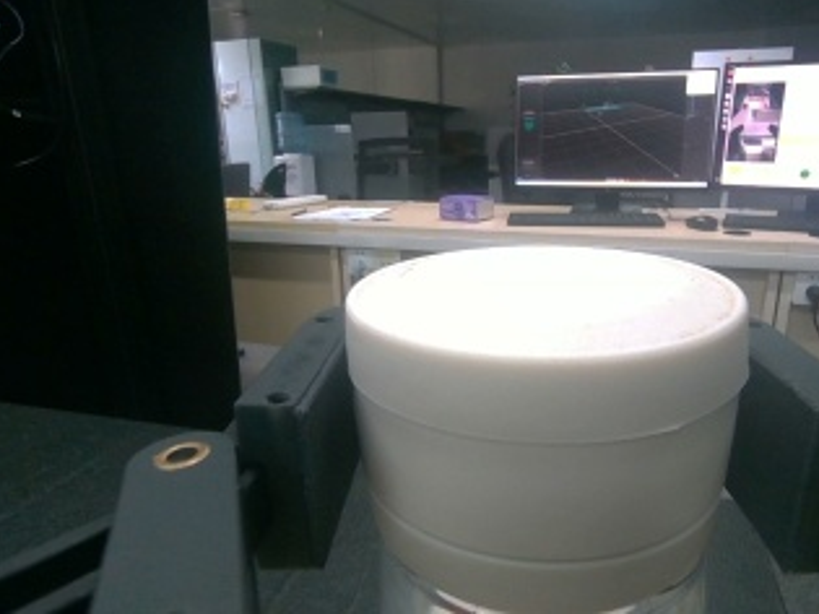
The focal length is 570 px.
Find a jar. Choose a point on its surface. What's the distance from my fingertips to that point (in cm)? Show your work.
Where the fingertips would meet: pixel (521, 335), depth ≈ 11.2 cm
Jar: pixel (547, 407), depth ≈ 5.8 cm
Ahead = object depth - fingertip depth = 5.8 - 11.2 = -5.4 cm
Right of the fingertips ≈ -0.2 cm
Down from the fingertips ≈ 0.4 cm
Total distance = sqrt(ahead^2 + right^2 + down^2) = sqrt((-5.4)^2 + (-0.2)^2 + 0.4^2) = 5.4 cm
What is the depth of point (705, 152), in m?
1.685
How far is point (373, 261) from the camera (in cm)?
162.9
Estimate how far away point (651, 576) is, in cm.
6.7
